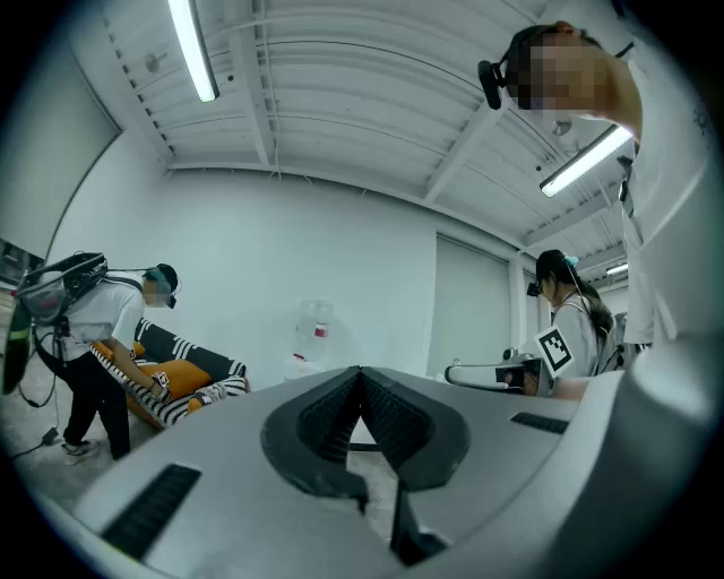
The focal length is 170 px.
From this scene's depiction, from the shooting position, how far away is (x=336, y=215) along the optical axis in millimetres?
1858

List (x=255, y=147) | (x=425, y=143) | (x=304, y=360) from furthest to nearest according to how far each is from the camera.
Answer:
(x=255, y=147), (x=425, y=143), (x=304, y=360)

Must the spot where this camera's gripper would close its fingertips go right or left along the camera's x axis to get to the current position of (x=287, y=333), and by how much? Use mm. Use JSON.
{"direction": "left", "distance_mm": 657}

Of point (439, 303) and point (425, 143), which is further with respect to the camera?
point (439, 303)

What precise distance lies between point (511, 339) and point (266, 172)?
427.3 cm

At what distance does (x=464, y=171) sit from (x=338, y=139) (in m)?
1.44

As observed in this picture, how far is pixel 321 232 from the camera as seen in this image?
5.827 feet

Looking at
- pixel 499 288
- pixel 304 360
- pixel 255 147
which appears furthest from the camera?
pixel 499 288

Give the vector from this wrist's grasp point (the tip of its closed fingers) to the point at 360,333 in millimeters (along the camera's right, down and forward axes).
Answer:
(-2, 389, 1446)

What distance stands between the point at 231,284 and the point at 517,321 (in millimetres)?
3755

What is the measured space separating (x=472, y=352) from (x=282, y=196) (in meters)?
3.04

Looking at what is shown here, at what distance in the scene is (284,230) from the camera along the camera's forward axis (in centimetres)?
172.0

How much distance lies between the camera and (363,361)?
58.59 inches

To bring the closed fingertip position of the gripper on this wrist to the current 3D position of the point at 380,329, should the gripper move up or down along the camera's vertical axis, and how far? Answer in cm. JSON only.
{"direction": "down", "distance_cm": 36.8}

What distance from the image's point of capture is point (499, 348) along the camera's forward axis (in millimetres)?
1947

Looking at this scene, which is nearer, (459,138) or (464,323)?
(459,138)

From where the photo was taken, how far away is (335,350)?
4.847 ft

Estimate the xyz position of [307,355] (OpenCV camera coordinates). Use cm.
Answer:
(-38.6, 51.6, 117.6)

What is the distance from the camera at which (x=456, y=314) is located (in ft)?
6.34

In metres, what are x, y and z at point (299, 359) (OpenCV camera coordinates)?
(-0.446, 0.544, 1.169)

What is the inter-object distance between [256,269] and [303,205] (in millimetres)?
913

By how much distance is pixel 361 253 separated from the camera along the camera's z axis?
5.827 ft

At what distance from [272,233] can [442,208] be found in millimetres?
2060

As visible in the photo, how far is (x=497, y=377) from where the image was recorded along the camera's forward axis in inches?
6.55

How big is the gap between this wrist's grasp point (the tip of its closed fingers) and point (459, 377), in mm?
166

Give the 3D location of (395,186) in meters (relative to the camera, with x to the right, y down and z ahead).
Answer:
(0.429, -1.199, 1.860)

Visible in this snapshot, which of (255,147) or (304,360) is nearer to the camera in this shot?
(304,360)
